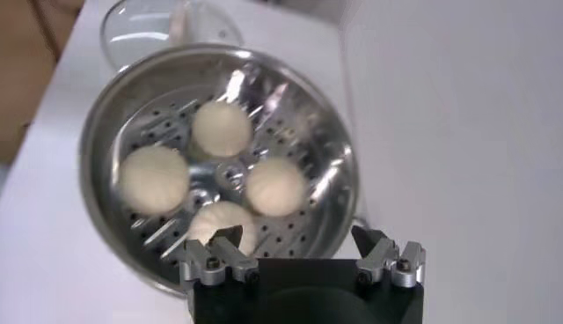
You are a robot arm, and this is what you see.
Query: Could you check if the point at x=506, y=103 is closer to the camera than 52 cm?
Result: Yes
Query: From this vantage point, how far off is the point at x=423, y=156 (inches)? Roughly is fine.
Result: 19 in
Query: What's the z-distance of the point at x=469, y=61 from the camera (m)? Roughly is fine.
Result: 0.42 m
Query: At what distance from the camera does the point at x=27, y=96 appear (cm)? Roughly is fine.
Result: 121 cm
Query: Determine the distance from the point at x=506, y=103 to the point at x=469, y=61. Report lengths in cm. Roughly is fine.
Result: 10 cm
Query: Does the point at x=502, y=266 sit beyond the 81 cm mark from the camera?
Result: No
